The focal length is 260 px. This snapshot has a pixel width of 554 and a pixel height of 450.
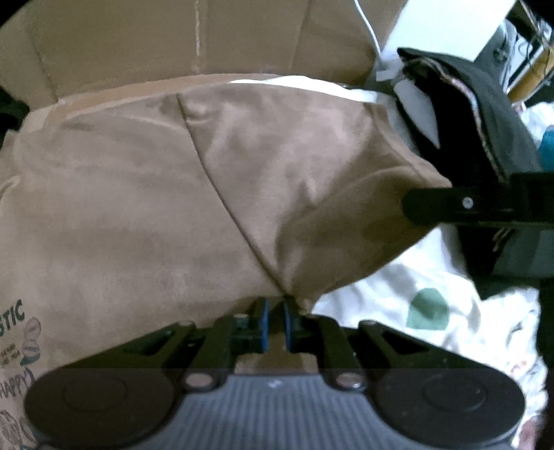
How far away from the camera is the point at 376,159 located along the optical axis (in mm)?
196

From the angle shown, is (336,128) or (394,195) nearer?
(394,195)

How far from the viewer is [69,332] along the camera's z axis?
4.68 inches

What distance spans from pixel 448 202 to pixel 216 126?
18.2 cm

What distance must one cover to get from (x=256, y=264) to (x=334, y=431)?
126 millimetres

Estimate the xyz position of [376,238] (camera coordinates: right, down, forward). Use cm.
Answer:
(6.5, -0.3, 15.7)

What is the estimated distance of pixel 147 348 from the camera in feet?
0.250

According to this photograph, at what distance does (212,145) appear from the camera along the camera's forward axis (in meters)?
0.189

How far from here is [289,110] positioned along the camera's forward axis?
0.210m

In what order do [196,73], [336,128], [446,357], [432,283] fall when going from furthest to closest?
1. [196,73]
2. [336,128]
3. [432,283]
4. [446,357]

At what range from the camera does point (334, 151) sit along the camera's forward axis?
0.688 ft

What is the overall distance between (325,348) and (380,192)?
12.1 centimetres

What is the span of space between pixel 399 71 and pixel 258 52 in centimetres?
18.2

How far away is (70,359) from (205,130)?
202mm

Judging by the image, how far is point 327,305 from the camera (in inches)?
6.67

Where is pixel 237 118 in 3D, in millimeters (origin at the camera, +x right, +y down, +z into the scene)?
(-33, -108, 199)

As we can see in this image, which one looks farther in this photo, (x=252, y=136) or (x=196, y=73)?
(x=196, y=73)

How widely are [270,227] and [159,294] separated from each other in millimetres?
85

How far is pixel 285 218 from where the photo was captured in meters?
0.176

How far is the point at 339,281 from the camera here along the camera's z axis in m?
0.159

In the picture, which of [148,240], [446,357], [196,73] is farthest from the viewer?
[196,73]

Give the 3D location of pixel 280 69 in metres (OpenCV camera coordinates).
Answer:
(0.006, -0.228, 0.279)

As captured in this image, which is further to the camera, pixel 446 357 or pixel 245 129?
pixel 245 129
